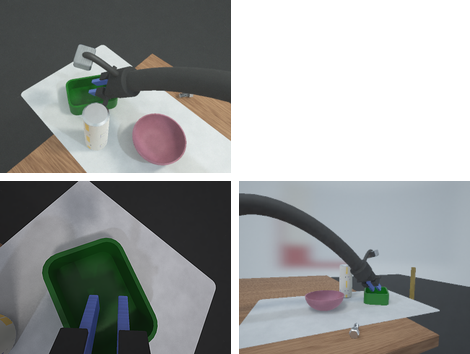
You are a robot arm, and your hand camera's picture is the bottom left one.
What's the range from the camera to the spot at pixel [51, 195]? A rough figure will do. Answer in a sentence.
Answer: By my estimate, the spot at pixel [51, 195] is 82 cm from the camera.
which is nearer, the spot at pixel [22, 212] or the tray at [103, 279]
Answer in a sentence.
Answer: Of the spot at pixel [22, 212] and the tray at [103, 279], the shallower in depth is the tray at [103, 279].
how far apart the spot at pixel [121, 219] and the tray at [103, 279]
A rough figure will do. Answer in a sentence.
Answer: The distance from the spot at pixel [121, 219] to the tray at [103, 279] is 11 cm.
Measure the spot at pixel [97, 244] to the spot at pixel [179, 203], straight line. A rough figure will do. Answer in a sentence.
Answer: In the real scene, the spot at pixel [97, 244] and the spot at pixel [179, 203] are separated by 132 cm, point to point.
